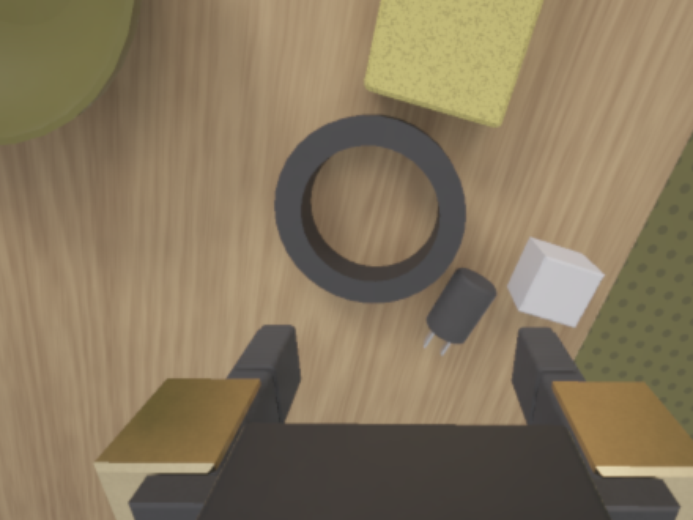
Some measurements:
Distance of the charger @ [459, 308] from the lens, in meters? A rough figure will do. 0.23 meters
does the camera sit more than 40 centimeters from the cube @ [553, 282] No
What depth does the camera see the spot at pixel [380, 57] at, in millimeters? 190 millimeters
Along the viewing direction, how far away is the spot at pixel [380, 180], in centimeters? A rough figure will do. 24 centimeters
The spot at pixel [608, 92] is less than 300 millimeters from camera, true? Yes
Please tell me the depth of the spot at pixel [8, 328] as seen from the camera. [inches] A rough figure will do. 13 inches
